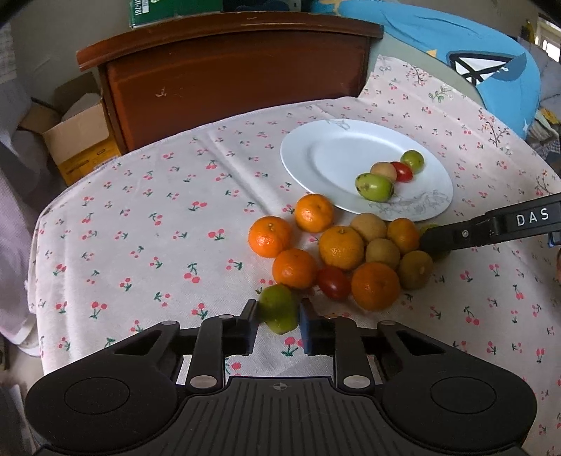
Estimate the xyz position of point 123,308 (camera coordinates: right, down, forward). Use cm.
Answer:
(-11.5, 4.8, 16.2)

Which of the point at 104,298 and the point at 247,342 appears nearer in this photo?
the point at 247,342

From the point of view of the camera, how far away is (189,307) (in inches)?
6.62

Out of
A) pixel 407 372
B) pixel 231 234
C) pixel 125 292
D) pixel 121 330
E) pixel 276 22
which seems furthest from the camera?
pixel 276 22

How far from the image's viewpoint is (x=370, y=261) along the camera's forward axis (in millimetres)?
178

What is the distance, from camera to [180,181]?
0.260m

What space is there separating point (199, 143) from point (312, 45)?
0.783 ft

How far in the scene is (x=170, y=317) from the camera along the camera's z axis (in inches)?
6.39

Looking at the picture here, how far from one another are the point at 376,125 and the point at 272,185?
198 millimetres

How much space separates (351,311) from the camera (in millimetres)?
167

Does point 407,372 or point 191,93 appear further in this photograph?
point 191,93

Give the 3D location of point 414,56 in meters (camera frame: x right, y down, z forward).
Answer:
(0.228, -0.319, 0.321)

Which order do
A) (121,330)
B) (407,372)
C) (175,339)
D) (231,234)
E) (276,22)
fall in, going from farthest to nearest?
(276,22), (231,234), (121,330), (175,339), (407,372)

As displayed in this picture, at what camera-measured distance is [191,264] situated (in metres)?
0.192

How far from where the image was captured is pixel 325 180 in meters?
0.252

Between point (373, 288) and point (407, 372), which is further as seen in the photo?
point (373, 288)

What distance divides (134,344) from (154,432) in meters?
0.045

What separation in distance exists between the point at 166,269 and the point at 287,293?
3.94 inches

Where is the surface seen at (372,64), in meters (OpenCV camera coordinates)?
(0.178, -0.346, 0.401)

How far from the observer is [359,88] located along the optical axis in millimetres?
435

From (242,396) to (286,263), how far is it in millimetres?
115

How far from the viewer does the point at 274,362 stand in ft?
0.477

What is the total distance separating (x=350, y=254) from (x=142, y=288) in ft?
0.505
